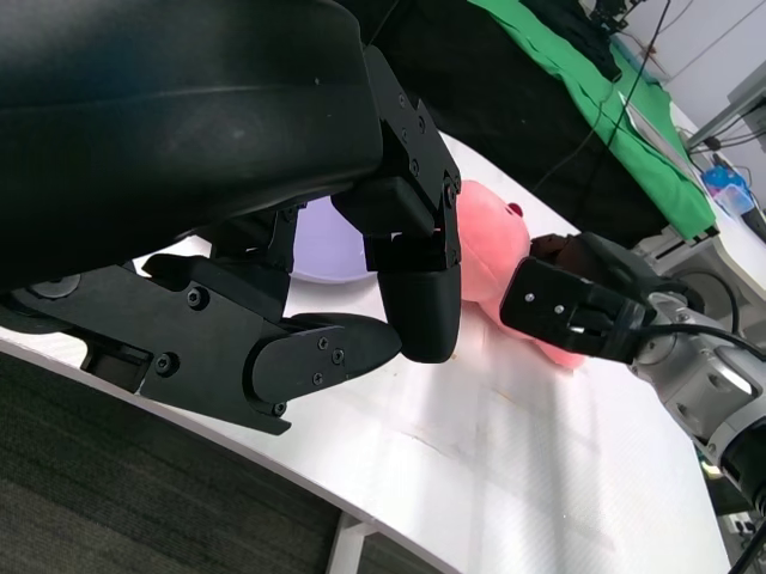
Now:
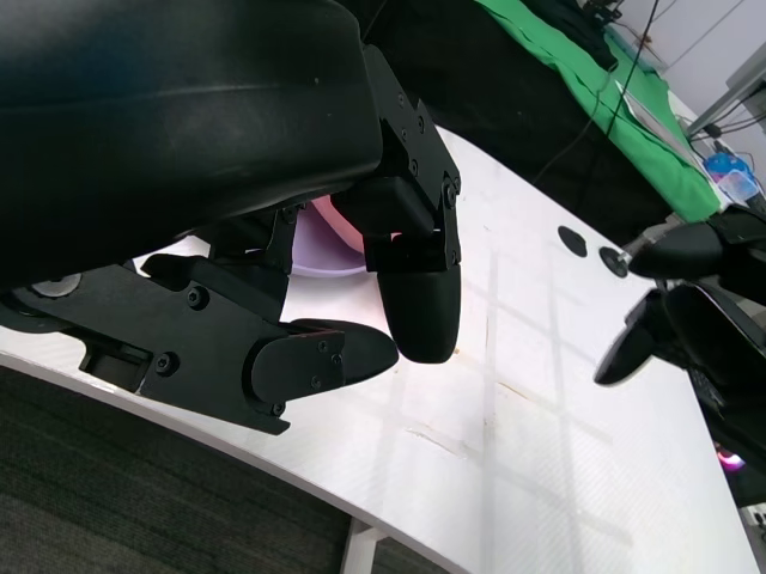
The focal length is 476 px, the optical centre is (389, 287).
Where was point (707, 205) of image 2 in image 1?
[703, 218]
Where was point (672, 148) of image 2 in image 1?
[670, 162]
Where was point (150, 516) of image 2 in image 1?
[143, 503]
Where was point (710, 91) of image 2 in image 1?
[712, 104]
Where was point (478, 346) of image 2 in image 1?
[474, 352]
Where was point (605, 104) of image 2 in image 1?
[607, 115]
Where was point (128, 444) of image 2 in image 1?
[124, 432]
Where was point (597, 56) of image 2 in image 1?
[602, 67]
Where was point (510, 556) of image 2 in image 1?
[496, 557]
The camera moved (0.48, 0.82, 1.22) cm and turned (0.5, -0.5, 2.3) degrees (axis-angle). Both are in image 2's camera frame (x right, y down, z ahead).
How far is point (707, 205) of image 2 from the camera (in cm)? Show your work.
Same point in image 1: (703, 218)
Lens distortion: small
With the camera's turn undone = (703, 218) rotated by (-0.5, 0.5, -2.3) degrees = (706, 209)
Parallax in y = 209 − 205 = 4 px, too small to triangulate
Depth ≈ 93.9 cm
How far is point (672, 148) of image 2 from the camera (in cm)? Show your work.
Same point in image 1: (670, 162)
Lens distortion: small
With the camera's turn undone = (670, 162) rotated by (-0.5, 0.5, -2.3) degrees = (670, 155)
Parallax in y = 155 − 148 = 7 px, too small to triangulate
Depth ≈ 97.7 cm
